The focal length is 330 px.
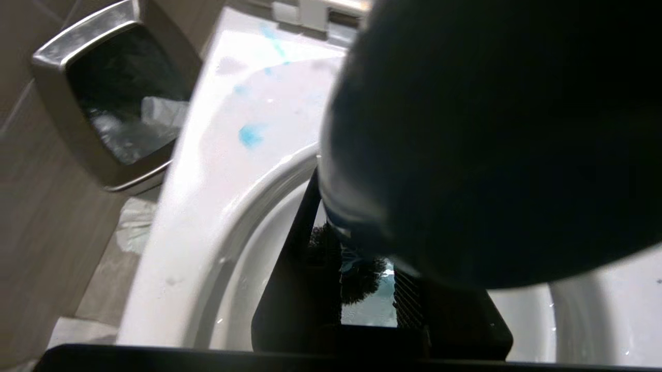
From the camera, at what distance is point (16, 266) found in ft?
1.624

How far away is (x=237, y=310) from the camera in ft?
1.008

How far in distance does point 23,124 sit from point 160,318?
0.406 meters

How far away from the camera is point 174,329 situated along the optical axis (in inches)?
8.87

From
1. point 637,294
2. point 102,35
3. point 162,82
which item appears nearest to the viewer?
point 637,294

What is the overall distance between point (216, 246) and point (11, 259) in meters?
0.465

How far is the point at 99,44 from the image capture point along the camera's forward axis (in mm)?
431

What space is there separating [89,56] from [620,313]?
612mm

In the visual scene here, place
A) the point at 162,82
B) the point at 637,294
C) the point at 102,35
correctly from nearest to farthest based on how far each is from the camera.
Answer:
1. the point at 637,294
2. the point at 102,35
3. the point at 162,82

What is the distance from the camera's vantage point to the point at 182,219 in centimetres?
24.1

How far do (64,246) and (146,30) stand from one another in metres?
0.405

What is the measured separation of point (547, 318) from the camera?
11.50 inches

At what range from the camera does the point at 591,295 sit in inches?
9.17

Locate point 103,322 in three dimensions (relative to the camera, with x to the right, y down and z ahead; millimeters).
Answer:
(-441, 271, 631)

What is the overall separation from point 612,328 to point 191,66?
1.594ft

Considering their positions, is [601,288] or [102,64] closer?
[601,288]

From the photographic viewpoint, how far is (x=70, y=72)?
1.374 ft

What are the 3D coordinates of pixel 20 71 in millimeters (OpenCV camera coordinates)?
(-397, -140, 420)

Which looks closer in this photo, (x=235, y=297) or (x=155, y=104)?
(x=235, y=297)

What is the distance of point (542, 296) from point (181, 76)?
1.552ft

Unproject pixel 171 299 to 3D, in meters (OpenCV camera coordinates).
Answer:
(-0.112, 0.081, 0.229)

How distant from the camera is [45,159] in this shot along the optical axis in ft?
1.597
